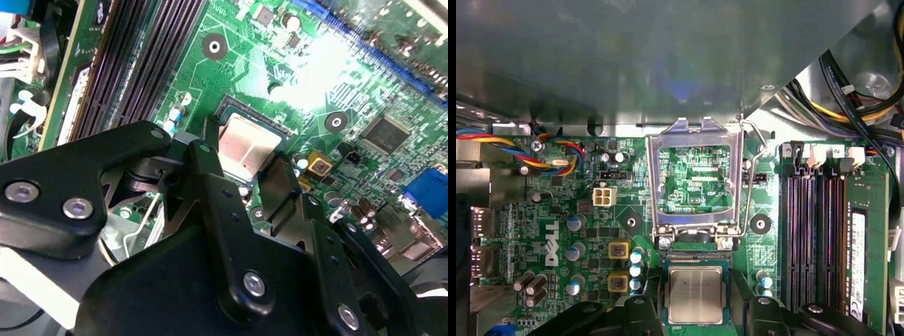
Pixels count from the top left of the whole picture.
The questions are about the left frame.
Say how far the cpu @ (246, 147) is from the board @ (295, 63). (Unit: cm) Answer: Just about 4.8 centimeters.
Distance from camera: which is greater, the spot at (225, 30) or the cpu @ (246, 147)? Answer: My answer is the cpu @ (246, 147).
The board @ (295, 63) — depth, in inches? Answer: Roughly 5.2 inches from the viewpoint.
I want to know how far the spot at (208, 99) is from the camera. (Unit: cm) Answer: The camera is 14.3 centimeters from the spot at (208, 99).
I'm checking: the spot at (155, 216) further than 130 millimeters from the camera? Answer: Yes
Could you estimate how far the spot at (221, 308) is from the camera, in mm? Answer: That's 61 millimeters.
